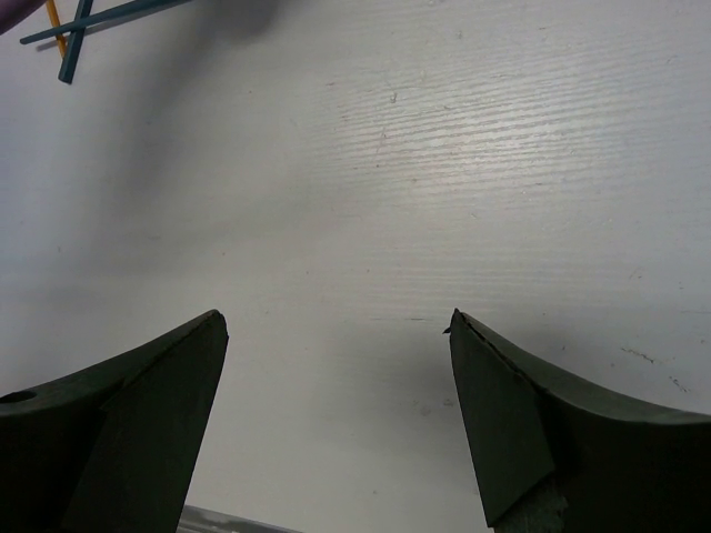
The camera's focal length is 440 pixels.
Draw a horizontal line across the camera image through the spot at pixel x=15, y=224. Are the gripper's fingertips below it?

Yes.

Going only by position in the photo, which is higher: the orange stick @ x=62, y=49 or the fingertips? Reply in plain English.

The orange stick @ x=62, y=49 is higher in the photo.

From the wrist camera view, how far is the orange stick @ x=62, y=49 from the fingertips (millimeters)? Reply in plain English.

Something like 336 mm.

